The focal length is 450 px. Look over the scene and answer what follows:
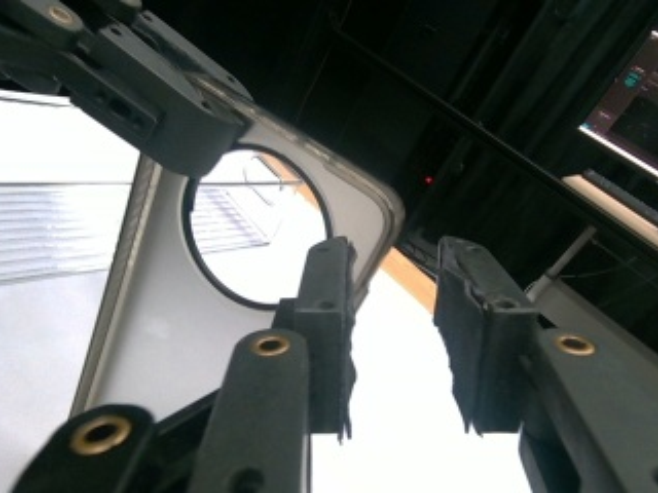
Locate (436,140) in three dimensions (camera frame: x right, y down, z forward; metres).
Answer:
(0.376, -0.367, 1.530)

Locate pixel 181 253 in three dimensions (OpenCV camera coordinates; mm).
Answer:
(-45, 2, 142)

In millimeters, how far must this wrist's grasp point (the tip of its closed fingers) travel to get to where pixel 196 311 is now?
69

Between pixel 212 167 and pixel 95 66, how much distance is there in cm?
3.7

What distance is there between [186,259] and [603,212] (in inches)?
42.39

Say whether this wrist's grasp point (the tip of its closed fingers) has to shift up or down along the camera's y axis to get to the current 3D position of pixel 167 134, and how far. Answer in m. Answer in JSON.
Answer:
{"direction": "up", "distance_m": 0.036}

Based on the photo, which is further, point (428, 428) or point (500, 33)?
point (500, 33)

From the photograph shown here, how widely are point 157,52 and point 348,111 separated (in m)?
1.48

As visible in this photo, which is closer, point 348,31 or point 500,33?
point 500,33

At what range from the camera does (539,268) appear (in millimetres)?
1985

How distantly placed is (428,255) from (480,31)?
1.10 meters

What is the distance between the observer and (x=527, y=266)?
2.02 m

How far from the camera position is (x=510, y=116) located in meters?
1.97

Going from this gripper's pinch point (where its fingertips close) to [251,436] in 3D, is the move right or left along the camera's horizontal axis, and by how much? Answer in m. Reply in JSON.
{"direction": "left", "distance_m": 0.024}

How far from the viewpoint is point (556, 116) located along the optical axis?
6.071ft

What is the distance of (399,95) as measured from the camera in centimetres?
148.3

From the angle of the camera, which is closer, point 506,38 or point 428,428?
point 428,428

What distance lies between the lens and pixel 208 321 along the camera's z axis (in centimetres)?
14.6

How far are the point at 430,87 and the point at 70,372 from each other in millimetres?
1437

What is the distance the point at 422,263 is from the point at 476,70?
93.0 cm

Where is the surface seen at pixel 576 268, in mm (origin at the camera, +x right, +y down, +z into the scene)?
(986, 86, 1716)

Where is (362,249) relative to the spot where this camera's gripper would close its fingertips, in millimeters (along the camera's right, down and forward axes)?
(-6, -6, 7)

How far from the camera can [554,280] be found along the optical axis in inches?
62.17

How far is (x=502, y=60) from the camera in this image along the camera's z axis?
1.37 meters

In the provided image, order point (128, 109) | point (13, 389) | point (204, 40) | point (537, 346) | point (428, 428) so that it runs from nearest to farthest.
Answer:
1. point (537, 346)
2. point (128, 109)
3. point (13, 389)
4. point (428, 428)
5. point (204, 40)

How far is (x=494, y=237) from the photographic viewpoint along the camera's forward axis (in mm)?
2080

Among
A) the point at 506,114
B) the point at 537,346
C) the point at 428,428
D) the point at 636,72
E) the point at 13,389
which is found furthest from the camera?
the point at 506,114
